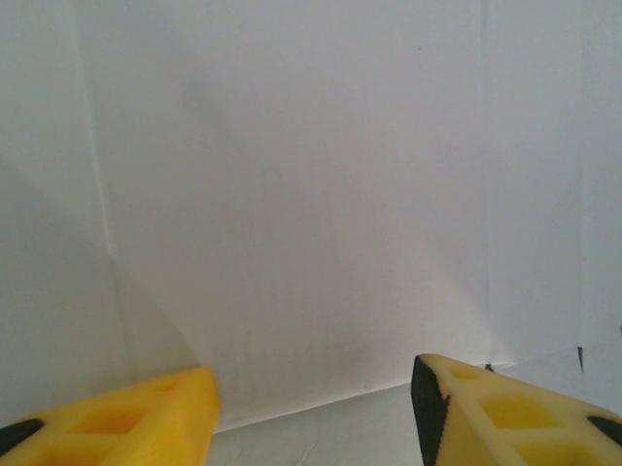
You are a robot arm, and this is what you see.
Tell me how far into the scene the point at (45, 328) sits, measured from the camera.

8.5 cm

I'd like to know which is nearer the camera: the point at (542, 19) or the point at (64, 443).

the point at (64, 443)

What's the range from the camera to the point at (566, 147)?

12.3 cm

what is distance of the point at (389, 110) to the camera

10.4 cm

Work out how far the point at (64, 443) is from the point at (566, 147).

15.1 cm

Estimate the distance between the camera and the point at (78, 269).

8.6 cm

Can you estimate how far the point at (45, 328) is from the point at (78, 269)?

1.5 cm

